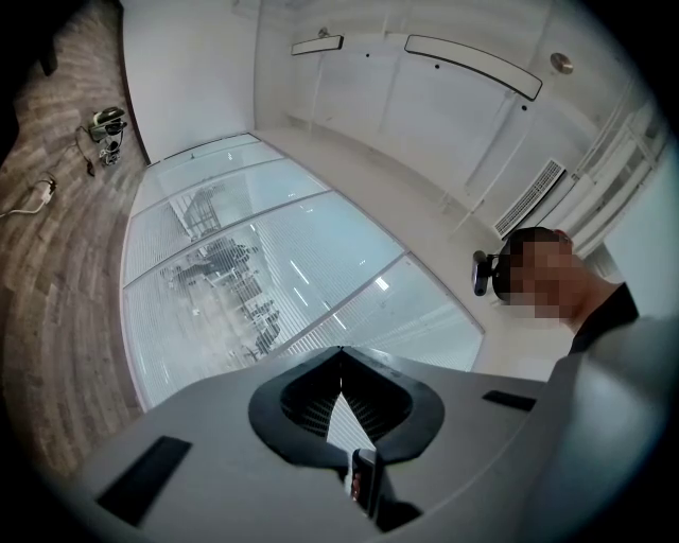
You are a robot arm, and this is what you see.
The point at (273,203) and the blinds at pixel (245,285) are 0.89 meters apart.
Of the blinds at pixel (245,285) and the point at (273,203), the one farther from the camera is the point at (273,203).
The direct distance between the point at (207,361) and the point at (316,246) works out to 1.04 meters.
Seen from the camera, of the point at (316,246) and the point at (214,171) the further one is the point at (214,171).
Of the point at (480,333) and the point at (436,167), the camera is closer to the point at (480,333).
